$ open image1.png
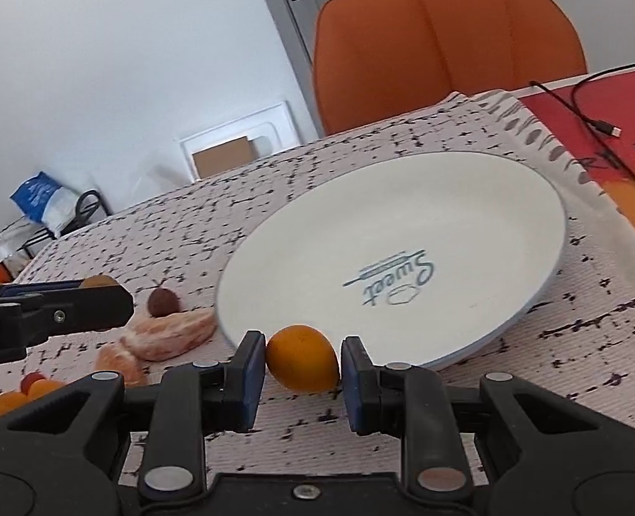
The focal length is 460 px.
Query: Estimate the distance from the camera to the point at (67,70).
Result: ~164.0 centimeters.
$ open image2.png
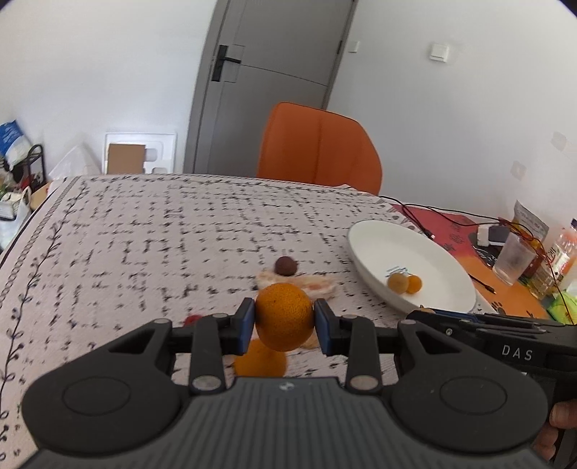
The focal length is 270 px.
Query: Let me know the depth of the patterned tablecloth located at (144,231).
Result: ~30.1 centimeters.
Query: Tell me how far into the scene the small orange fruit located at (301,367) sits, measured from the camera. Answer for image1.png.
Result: ~12.5 centimeters.
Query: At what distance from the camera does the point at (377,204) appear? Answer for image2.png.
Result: ~57.2 centimeters.
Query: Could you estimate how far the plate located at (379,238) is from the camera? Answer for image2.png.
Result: ~39.7 centimeters.
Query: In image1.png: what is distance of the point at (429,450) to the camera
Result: ~6.7 centimeters.
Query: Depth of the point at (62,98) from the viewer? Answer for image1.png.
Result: ~170.5 centimeters.
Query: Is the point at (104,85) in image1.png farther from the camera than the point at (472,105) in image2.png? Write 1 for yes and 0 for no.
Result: 1
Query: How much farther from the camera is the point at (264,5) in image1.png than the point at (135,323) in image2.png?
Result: 132.5 centimeters.
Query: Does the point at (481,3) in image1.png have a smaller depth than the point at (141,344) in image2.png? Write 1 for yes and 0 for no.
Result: 0
